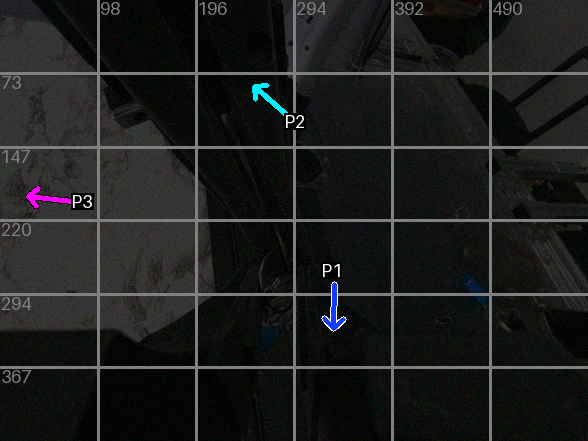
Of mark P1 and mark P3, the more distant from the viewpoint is mark P3.
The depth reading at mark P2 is 105 mm.
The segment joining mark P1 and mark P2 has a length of 71 mm.
